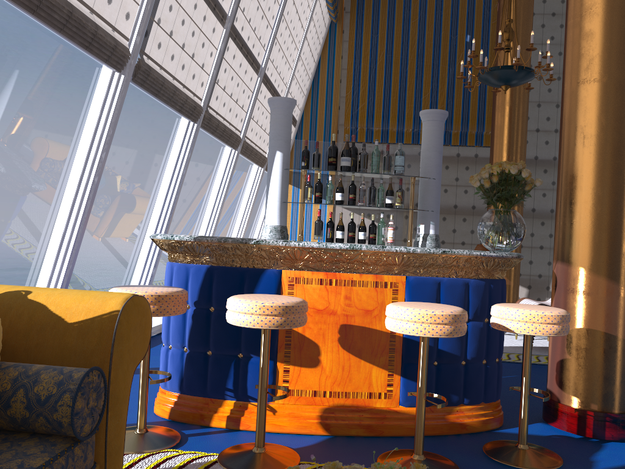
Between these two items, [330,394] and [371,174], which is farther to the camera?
[371,174]

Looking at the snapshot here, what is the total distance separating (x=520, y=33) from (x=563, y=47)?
86.3 inches

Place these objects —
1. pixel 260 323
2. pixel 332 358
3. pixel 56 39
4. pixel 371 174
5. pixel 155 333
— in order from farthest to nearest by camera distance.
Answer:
pixel 56 39 > pixel 155 333 > pixel 371 174 > pixel 332 358 > pixel 260 323

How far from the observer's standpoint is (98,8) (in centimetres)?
329

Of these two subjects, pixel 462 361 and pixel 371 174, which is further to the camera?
pixel 371 174

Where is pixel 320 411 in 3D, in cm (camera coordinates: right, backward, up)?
(-2, -300, -95)

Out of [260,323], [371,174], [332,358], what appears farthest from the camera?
[371,174]

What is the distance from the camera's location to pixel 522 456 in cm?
275

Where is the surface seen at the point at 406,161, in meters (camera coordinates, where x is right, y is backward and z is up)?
(0.68, -4.43, 0.64)

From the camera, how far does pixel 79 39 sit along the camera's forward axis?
10.4 ft

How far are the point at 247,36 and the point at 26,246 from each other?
64.8 feet

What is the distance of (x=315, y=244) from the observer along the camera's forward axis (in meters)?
2.95

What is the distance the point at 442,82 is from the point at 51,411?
8.90 meters

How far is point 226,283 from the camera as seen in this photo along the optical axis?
304 cm

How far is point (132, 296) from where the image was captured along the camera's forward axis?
6.24 ft

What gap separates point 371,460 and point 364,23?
8.41m

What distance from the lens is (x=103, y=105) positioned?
3754 millimetres

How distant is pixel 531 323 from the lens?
267 centimetres

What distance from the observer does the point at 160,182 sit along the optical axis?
26.0m

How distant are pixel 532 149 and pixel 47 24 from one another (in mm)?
8211

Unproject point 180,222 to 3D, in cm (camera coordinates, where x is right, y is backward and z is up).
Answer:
(-717, -2710, 88)

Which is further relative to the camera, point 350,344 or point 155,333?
point 155,333

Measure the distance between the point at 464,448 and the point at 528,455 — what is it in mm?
326
